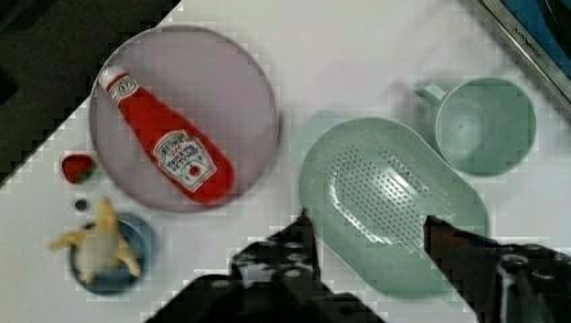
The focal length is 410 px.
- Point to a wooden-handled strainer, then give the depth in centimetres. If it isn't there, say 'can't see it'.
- can't see it
- Distance of the strainer at x=391, y=202 relative to the surface at x=185, y=111? Use centimetres. No need to be exact. If it isn't there, say 'can't see it'.
- 31cm
